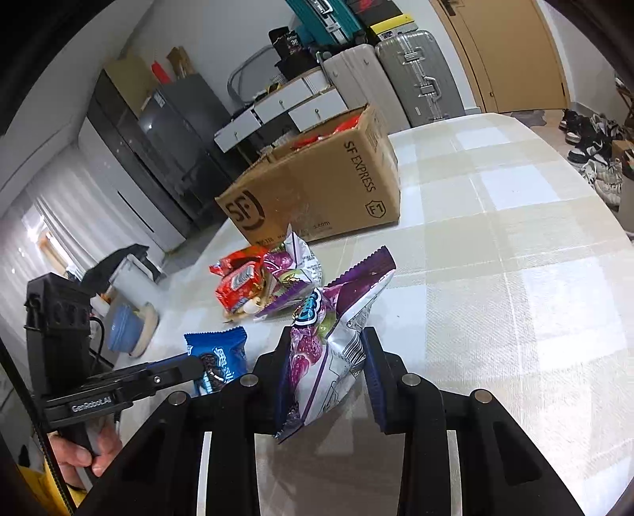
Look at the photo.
Of the spot at pixel column 343, row 413 and the spot at pixel column 375, row 230, which is a longer way from the camera?
Answer: the spot at pixel column 375, row 230
Let me know the depth of the open cardboard box @ column 317, row 186. In inches, please.
Answer: 9.3 inches
What's the distance from my viewpoint to the spot at pixel column 316, row 204 in inches?
Answer: 10.0 inches
